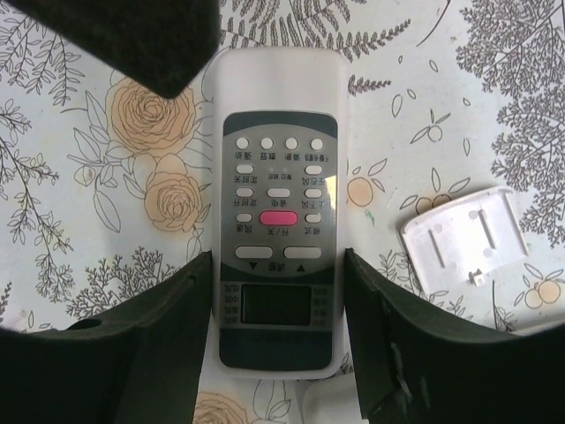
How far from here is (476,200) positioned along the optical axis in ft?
0.487

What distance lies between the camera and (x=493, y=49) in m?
0.150

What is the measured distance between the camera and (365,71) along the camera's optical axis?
0.151 m

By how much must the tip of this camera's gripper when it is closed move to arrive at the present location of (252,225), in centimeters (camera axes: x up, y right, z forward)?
(1.5, -1.0, -1.3)

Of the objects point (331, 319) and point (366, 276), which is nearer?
point (366, 276)

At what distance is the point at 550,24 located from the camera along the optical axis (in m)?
0.150

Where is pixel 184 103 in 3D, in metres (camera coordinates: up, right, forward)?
(0.049, -0.044, 0.153)

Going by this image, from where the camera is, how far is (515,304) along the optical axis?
0.497ft

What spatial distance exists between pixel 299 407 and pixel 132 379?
110 millimetres

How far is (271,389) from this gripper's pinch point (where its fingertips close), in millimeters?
59

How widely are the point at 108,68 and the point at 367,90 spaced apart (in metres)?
0.115

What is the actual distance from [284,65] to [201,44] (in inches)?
3.73

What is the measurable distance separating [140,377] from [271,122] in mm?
99

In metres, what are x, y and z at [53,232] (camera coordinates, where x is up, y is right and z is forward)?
(-0.008, -0.103, 0.155)

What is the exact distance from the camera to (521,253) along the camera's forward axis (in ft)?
0.495

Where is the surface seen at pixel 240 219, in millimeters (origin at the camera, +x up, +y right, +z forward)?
(-1, -17, 137)

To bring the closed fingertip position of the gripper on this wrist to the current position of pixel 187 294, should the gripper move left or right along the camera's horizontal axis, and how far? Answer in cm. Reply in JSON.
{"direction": "left", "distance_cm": 2.7}

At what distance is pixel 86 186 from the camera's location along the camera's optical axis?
0.154 metres

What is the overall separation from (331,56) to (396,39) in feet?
0.118

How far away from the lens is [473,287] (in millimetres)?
152

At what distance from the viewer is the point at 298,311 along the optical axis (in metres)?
0.137

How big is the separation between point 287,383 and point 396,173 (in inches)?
4.13

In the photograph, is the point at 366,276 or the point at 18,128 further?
the point at 18,128

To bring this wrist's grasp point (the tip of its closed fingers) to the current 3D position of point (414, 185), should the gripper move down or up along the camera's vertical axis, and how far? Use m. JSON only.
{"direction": "up", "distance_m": 0.032}
